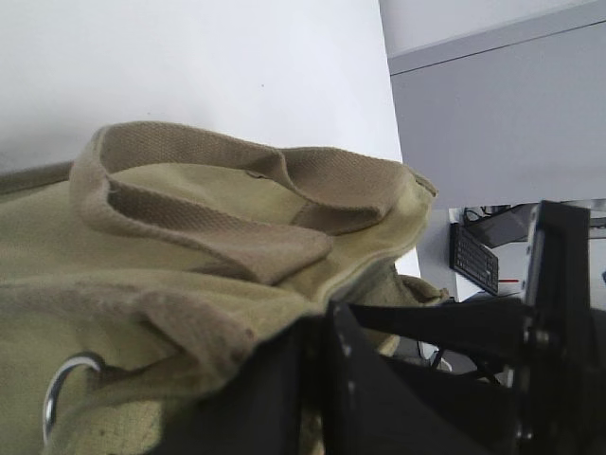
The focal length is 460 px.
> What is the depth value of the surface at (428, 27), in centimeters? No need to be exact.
84 centimeters.
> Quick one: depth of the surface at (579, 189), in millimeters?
1338 millimeters.
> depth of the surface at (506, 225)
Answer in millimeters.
2127 millimeters.
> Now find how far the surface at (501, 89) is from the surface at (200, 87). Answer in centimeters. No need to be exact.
120 centimeters.
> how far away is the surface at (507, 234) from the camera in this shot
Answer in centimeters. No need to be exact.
219 centimeters.
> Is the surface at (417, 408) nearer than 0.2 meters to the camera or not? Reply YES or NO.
YES.
